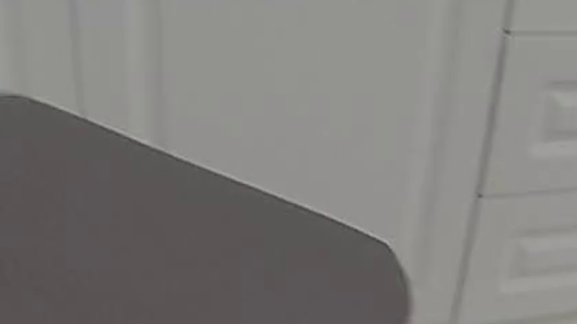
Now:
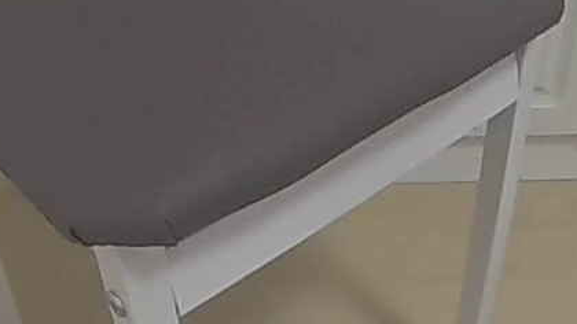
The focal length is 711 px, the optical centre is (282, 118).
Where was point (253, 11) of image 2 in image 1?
out of view
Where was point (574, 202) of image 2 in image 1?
out of view
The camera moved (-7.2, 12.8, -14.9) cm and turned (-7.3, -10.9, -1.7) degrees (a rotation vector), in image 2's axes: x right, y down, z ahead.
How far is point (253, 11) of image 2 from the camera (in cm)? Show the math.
Same point in image 1: out of view, so can't triangulate
Estimated depth: about 44.4 cm
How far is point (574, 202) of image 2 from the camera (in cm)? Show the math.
Same point in image 1: out of view, so can't triangulate
Estimated depth: about 95.9 cm
